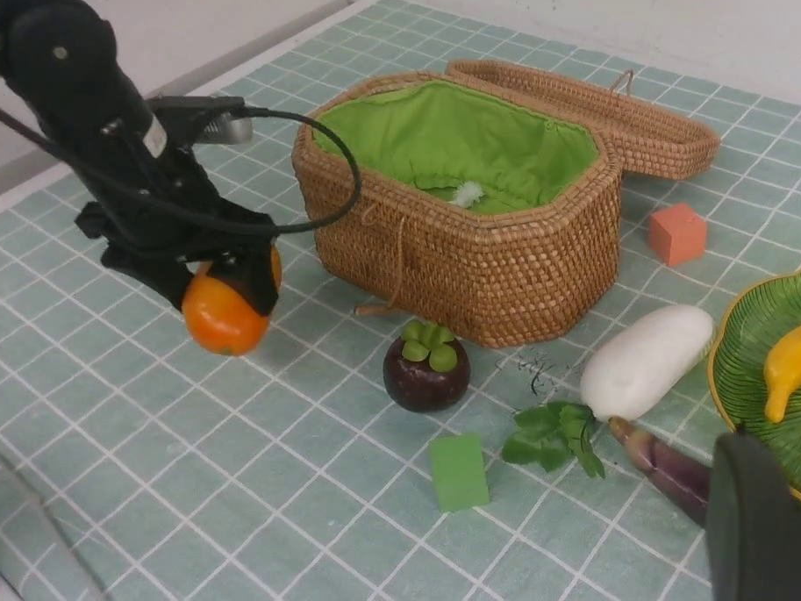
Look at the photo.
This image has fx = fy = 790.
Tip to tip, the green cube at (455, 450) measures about 4.9 cm.
